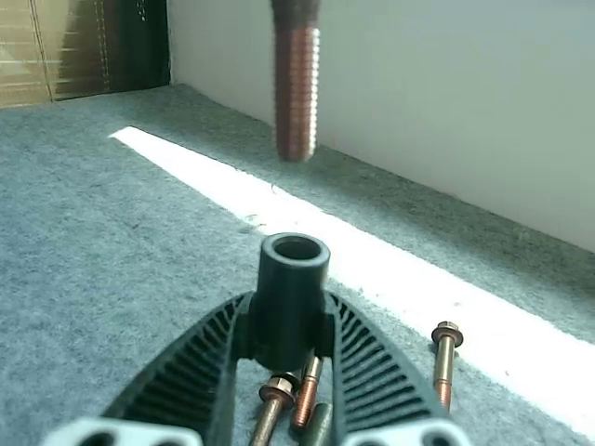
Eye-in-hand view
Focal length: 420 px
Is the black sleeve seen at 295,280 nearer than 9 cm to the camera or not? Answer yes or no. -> No
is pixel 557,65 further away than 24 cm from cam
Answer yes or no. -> Yes
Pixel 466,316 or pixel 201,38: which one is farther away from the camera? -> pixel 201,38
